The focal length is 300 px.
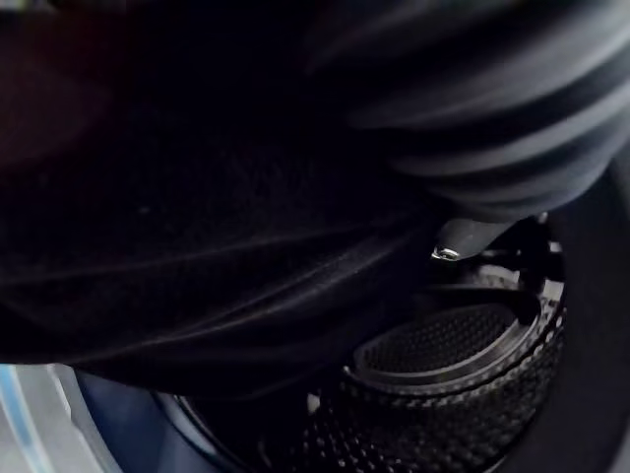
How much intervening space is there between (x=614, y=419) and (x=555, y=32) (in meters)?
0.107

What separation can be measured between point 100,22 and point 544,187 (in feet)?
0.264

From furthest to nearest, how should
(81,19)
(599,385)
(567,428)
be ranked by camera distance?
(567,428), (599,385), (81,19)

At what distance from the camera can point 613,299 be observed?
9.5 cm

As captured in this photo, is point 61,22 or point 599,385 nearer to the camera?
point 61,22

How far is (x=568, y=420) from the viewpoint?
11.3 cm

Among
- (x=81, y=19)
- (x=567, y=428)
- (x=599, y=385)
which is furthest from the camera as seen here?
(x=567, y=428)

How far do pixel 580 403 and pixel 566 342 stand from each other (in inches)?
1.18

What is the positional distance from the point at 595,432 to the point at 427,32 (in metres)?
0.127

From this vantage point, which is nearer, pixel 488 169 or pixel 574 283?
pixel 488 169

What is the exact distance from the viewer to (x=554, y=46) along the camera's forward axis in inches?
1.99

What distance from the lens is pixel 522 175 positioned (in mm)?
60

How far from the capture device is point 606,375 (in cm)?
7.5

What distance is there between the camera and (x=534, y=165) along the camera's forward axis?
0.194 ft

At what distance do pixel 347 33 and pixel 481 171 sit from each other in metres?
0.036

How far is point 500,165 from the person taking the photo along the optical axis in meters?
0.060

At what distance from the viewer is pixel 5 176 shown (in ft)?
0.149

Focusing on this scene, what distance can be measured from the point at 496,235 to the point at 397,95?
4.2 centimetres

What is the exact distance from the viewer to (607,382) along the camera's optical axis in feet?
0.255

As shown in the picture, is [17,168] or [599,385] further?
[599,385]

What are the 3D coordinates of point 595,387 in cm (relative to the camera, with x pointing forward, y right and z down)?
(8.2, 7.5, 3.9)

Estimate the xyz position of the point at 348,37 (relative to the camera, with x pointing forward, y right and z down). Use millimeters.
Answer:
(46, 4, -32)

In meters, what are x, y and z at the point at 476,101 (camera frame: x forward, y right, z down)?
(0.061, 0.031, -0.029)
